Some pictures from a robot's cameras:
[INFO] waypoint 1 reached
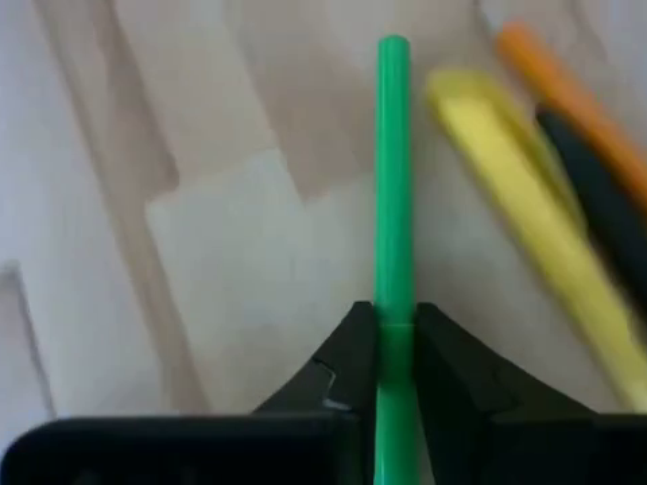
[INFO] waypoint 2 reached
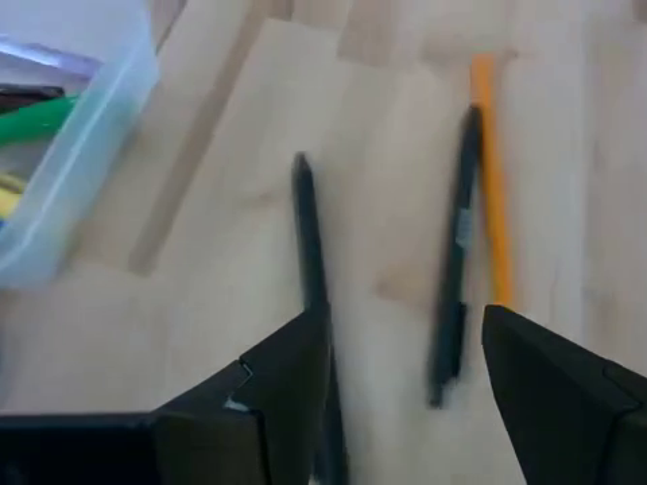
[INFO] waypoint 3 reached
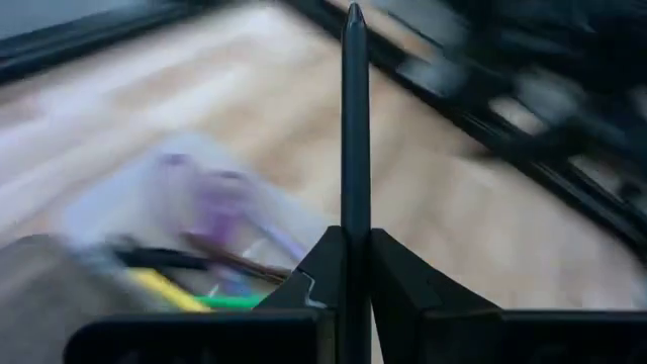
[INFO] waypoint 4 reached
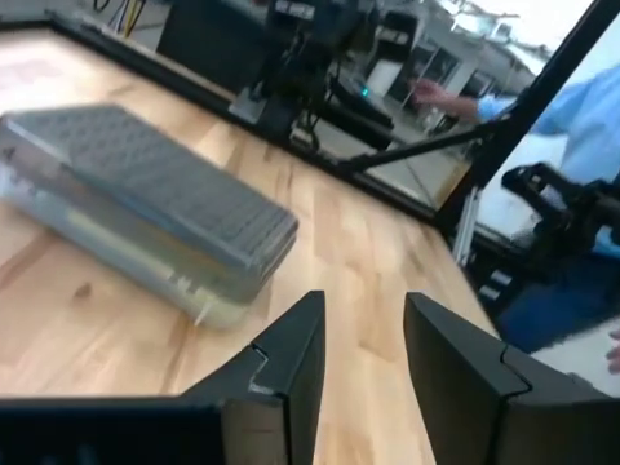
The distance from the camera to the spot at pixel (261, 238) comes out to 10.7 inches.
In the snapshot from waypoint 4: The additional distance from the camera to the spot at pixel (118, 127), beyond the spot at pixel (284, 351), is 8.7 inches.
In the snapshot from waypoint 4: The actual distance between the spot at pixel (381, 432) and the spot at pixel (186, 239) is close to 6.9 inches.
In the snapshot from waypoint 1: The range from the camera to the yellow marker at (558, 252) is 3.2 inches.
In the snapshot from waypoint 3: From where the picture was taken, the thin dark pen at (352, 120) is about 4.2 inches away.
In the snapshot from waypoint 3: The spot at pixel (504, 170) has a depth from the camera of 16.3 inches.
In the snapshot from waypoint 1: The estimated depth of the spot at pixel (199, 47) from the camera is 4.0 inches.
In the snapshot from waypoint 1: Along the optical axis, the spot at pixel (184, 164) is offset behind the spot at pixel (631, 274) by 0.9 inches.
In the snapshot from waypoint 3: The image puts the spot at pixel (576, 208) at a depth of 16.4 inches.
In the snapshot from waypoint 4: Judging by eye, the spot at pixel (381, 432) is 10.7 inches from the camera.
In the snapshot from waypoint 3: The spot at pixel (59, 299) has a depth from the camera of 8.5 inches.
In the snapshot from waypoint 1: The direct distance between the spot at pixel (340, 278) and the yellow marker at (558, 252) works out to 1.7 inches.
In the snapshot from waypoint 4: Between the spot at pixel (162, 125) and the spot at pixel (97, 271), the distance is 9.0 inches.
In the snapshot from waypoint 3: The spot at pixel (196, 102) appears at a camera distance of 13.0 inches.
